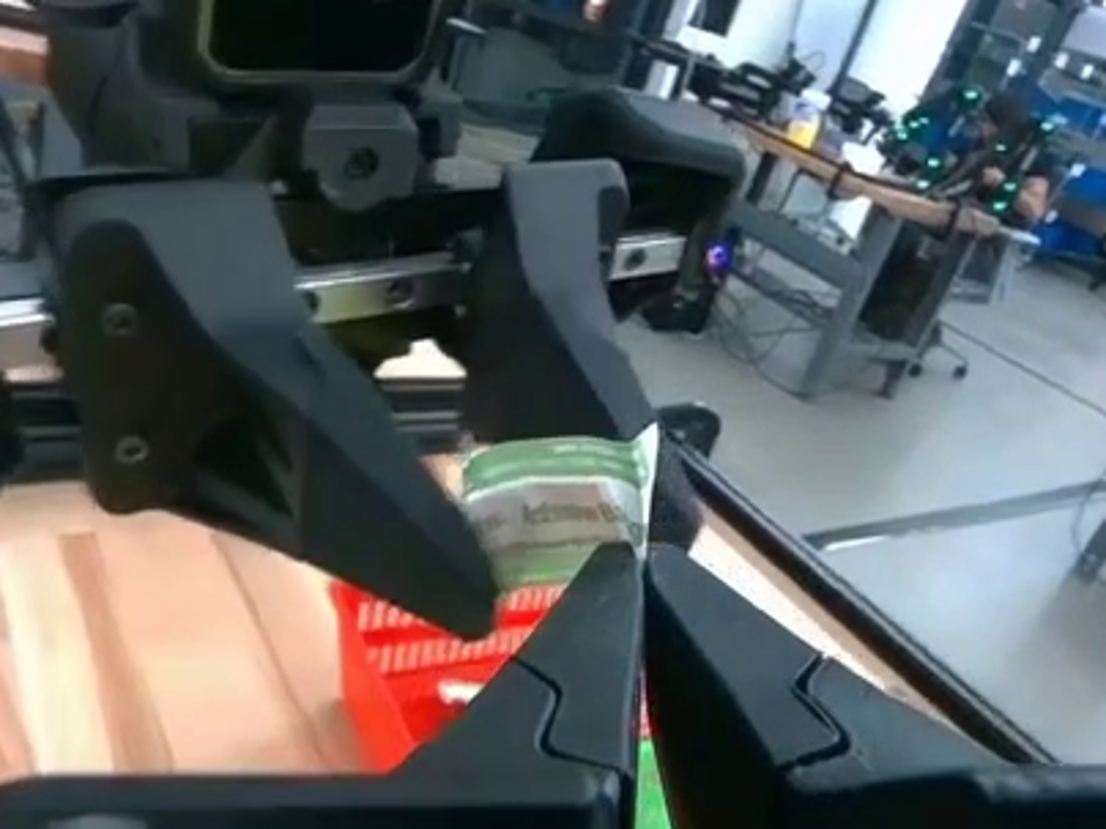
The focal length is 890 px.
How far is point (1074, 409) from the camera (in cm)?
436.2
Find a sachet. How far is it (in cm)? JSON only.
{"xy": [557, 496], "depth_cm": 10.9}
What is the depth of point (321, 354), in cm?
12.8
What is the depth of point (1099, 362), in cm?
467.7
